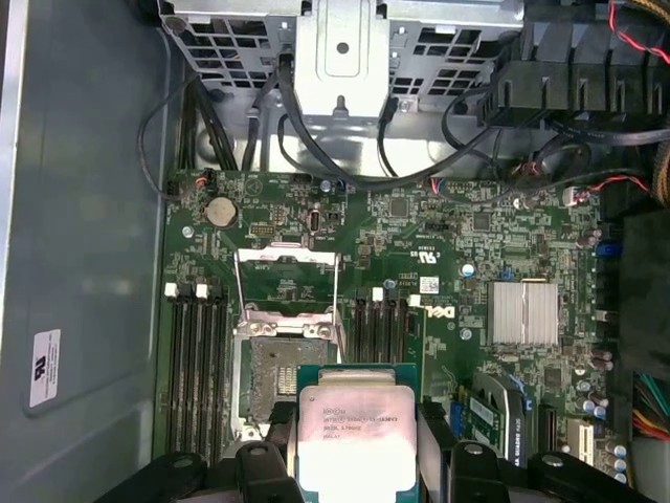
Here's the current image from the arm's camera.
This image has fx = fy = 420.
object width the silver heatsink near x=521, y=308 ... 4.5 cm
the silver heatsink near x=521, y=308 camera distance ... 27.7 cm
